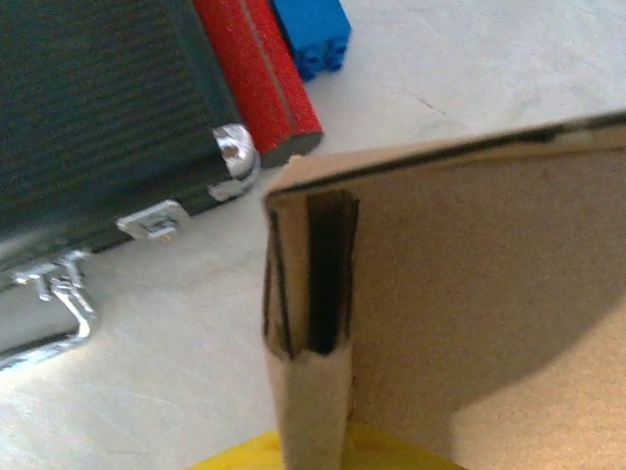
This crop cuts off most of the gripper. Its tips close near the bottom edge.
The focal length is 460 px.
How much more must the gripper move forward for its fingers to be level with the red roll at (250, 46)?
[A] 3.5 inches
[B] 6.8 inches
[B] 6.8 inches

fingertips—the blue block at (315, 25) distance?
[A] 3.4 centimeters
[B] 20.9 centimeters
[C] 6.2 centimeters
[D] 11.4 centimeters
[B] 20.9 centimeters

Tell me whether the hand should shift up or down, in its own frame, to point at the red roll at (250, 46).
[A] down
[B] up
[B] up

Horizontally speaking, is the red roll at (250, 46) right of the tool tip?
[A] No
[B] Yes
[A] No

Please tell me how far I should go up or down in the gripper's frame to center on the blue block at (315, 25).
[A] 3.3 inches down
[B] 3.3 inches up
[B] 3.3 inches up

